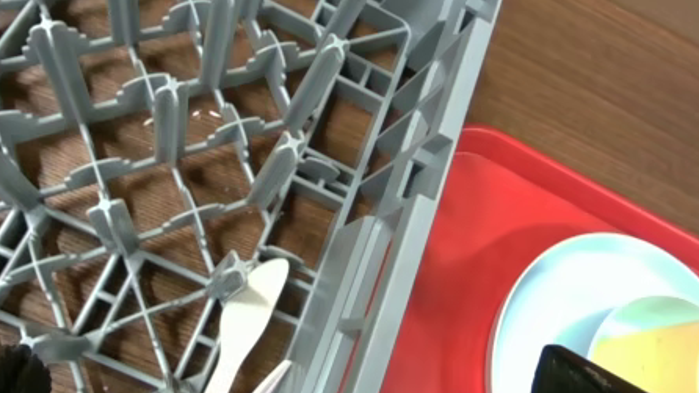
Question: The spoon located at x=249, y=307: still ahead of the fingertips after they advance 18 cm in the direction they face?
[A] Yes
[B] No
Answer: B

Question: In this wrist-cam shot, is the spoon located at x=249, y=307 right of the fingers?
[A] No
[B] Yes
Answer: A

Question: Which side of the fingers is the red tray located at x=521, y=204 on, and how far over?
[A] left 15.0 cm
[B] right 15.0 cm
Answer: B

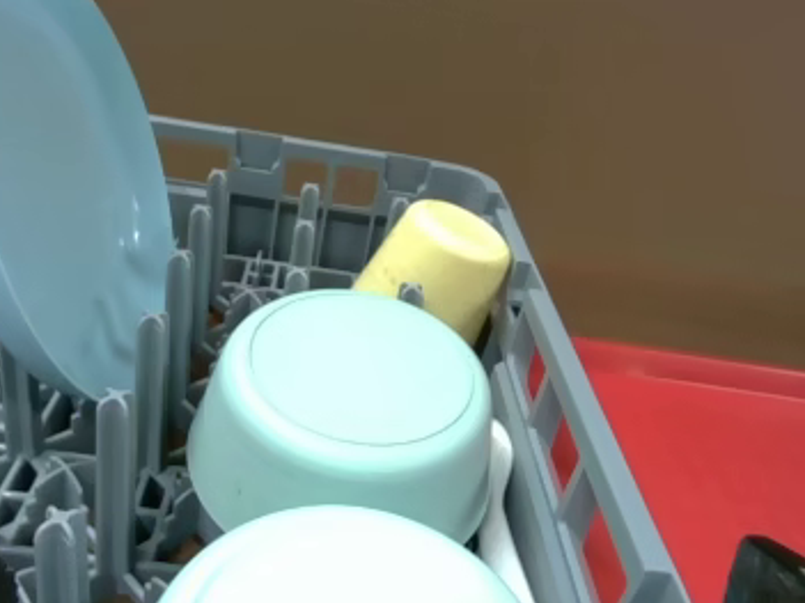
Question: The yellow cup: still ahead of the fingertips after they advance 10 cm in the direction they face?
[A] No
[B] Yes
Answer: B

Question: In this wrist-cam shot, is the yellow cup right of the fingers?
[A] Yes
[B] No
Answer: A

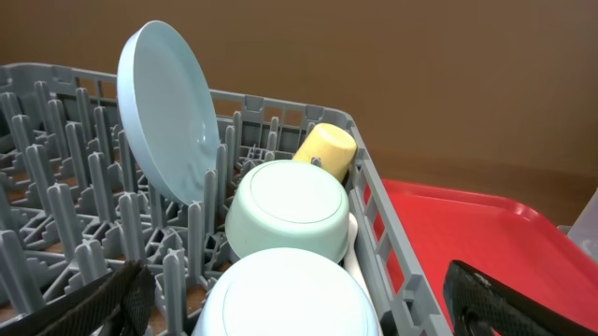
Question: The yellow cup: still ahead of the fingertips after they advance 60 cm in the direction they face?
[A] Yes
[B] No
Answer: B

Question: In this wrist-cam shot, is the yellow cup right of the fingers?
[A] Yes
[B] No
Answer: A

